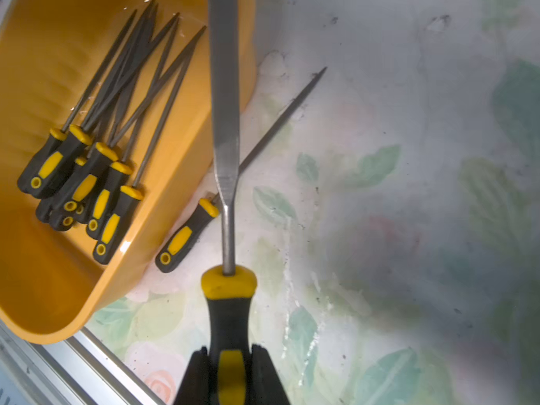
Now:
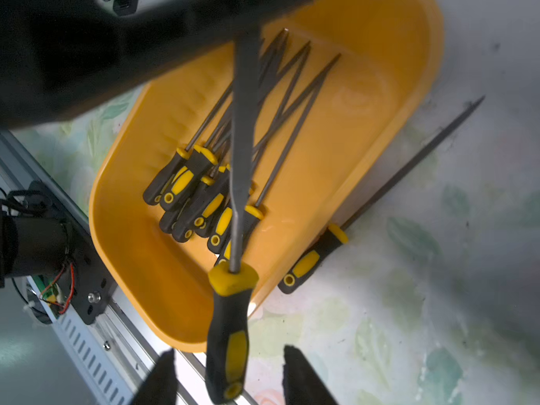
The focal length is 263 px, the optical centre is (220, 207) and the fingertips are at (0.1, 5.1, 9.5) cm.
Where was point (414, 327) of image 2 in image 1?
[278, 291]
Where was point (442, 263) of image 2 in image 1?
[299, 227]
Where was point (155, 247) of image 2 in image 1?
[37, 238]
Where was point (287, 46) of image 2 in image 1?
[158, 16]
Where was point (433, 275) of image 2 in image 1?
[292, 239]
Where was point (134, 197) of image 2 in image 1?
[6, 185]
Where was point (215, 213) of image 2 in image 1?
[90, 196]
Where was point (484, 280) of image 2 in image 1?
[331, 239]
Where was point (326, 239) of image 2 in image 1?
[197, 214]
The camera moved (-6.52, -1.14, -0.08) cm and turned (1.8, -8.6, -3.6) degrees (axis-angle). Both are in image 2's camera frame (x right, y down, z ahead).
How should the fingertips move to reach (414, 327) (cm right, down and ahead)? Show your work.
Same point in image 1: (278, 291)
Lens distortion: small
Without the rotation = (278, 291) rotated by (-1.8, 8.6, 3.6) degrees = (316, 309)
Shift in x = 316 - 414 = -98 px
Pixels from centre = 316 - 220 = 96 px
Depth = (focal length * move right - pixels from centre * move ahead) / shift = (263 * (-6.52) - 96 * (-0.08)) / (-98) = (-1714.76 - (-7.68)) / (-98) = -1707.08 / (-98) = 17.4 cm
Right of the camera ≈ 12.9 cm
Down from the camera ≈ 7.4 cm
From the fingertips = (right, down, depth) - fingertips = (12.9, 7.4, 17.4) - (0.1, 5.1, 9.5) = (12.8, 2.3, 7.9) cm
If I closed now, would that point be between the fingertips? no
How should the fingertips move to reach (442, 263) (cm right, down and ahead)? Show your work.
Same point in image 1: (299, 227)
Lens distortion: small
Without the rotation = (299, 227) rotated by (-1.8, 8.6, 3.6) degrees = (343, 243)
Shift in x = 343 - 442 = -99 px
Pixels from centre = 343 - 220 = 123 px
Depth = (focal length * move right - pixels from centre * move ahead) / shift = (263 * (-6.52) - 123 * (-0.08)) / (-99) = (-1714.76 - (-9.84)) / (-99) = -1704.92 / (-99) = 17.2 cm
Right of the camera ≈ 14.6 cm
Down from the camera ≈ 3.4 cm
From the fingertips = (right, down, depth) - fingertips = (14.6, 3.4, 17.2) - (0.1, 5.1, 9.5) = (14.5, -1.7, 7.7) cm
If I closed now, would that point be between the fingertips? no
